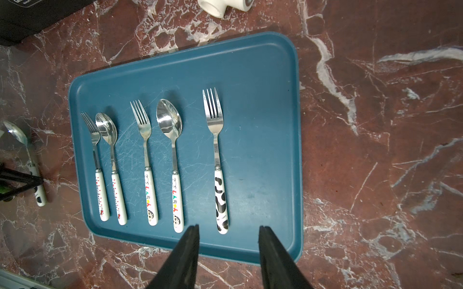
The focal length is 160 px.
[INFO] fingertips to the blue tray at 248,65 along approach axis: 6 inches.
[INFO] fingertips to the cow-patterned fork at 213,108 along approach axis: 6 inches.
[INFO] side shift to align with the blue tray at 248,65: Right by 1 inch.
